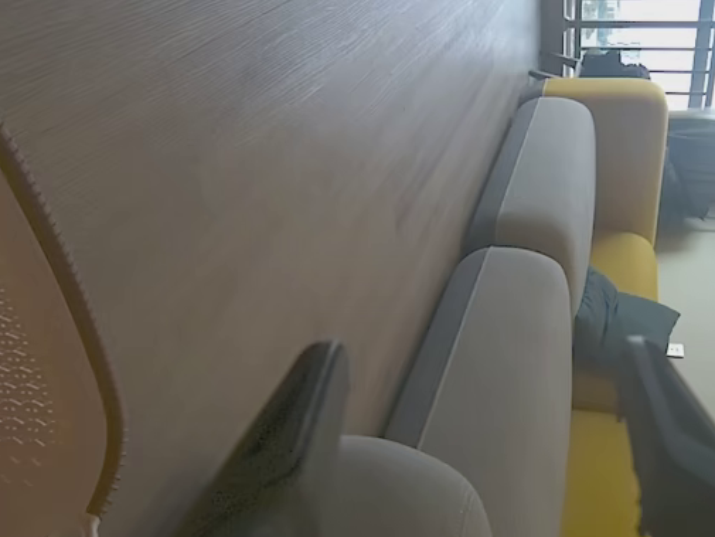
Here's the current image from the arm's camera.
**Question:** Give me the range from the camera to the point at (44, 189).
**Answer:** Depth: 63.2 centimetres.

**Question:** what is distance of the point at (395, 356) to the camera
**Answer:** The camera is 149.1 centimetres from the point at (395, 356).

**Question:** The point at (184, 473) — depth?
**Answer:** Approximately 84.2 centimetres.

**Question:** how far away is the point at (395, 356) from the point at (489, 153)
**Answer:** About 100.2 centimetres, straight-line.

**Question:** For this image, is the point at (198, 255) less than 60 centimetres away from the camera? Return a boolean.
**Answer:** false

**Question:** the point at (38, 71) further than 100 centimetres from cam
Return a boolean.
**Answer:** false

